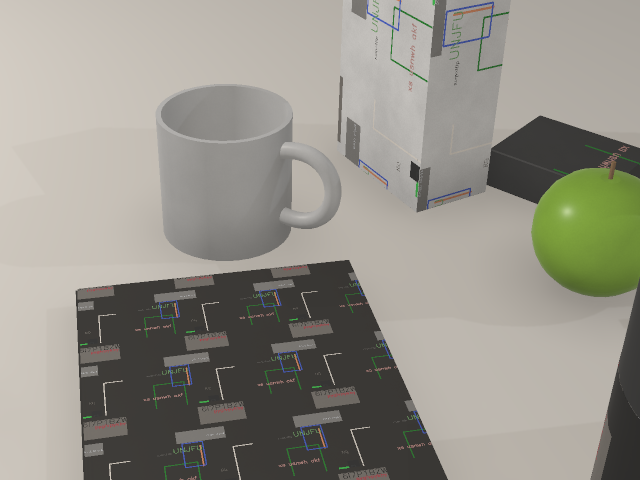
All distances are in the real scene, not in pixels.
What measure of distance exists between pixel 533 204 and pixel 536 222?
0.328ft

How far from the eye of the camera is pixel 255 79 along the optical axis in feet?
2.670

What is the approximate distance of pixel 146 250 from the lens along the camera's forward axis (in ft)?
1.966

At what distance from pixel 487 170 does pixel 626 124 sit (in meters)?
0.165

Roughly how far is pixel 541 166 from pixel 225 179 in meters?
0.212

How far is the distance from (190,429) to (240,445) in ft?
0.083

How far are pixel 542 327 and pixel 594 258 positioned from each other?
0.047 meters

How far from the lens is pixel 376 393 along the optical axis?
1.569 ft

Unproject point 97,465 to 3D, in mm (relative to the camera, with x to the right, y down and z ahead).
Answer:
(-96, 98, 434)

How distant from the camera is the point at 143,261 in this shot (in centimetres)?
58.9

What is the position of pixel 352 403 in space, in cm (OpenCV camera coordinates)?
(1.5, 7.7, 47.2)

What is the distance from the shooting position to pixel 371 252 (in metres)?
0.604

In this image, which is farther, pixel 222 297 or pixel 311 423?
pixel 222 297

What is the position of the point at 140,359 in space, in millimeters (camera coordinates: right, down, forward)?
(-89, 59, 495)

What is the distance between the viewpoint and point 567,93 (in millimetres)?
806

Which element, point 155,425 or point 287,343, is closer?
point 155,425

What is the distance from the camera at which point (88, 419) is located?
0.458m

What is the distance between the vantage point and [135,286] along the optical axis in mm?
547

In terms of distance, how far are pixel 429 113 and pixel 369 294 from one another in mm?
121

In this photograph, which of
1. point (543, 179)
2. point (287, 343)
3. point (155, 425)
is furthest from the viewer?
point (543, 179)

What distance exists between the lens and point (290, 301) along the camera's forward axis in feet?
1.767

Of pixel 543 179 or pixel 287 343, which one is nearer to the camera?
pixel 287 343

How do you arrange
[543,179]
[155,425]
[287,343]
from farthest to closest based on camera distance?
1. [543,179]
2. [287,343]
3. [155,425]
